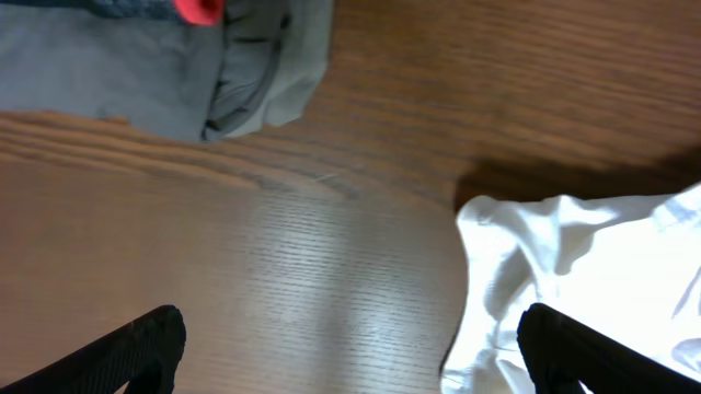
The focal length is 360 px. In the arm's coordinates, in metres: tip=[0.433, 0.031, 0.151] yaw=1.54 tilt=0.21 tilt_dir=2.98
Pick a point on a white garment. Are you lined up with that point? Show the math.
White garment: at (597, 257)
Where the gripper would land: (345, 189)
Gap right in the image ~ 0.158 m
Gap up in the image ~ -0.033 m
Image right, in the arm's axes = (cos(yaw), sin(yaw)) = (cos(1.54), sin(1.54)) = (0.031, 1.000)
Image up, in the arm's axes = (-sin(yaw), cos(yaw)) = (-1.000, 0.031)
Move = gap right * image right + gap up * image up = 0.158 * (0.031, 1.000) + (-0.033) * (-1.000, 0.031) = (0.038, 0.157) m
Goal = tip + move = (0.433, 0.031) + (0.038, 0.157) = (0.471, 0.188) m
Distance to move = sqrt(0.038**2 + 0.157**2) = 0.162 m
Lined up (within 0.02 m)? 0.162 >= 0.02, so no
